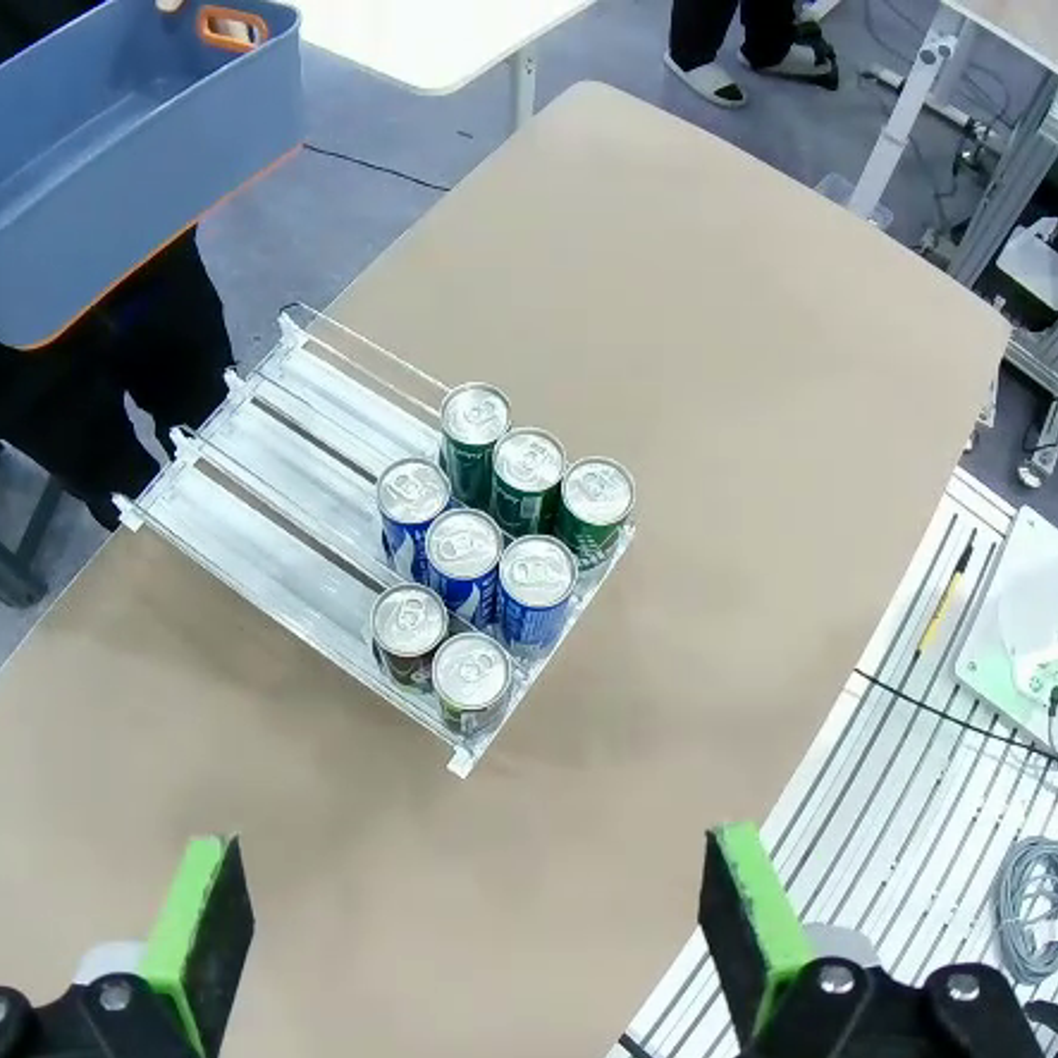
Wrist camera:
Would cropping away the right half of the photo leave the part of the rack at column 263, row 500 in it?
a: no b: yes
b

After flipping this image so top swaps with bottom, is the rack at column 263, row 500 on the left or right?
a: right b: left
b

